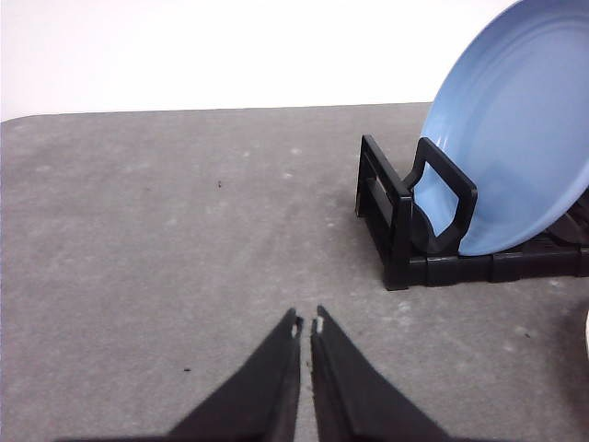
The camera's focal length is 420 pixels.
Range to the point at (198, 199), in mm? Just the number.
436
the depth at the point at (542, 103), in mm? Just the number.
305
How far off is the point at (468, 128) from whoever took this picture, in mm? Just the number.
382
Estimate the distance from the camera to the point at (208, 150). In mm, please. Just the number.
551
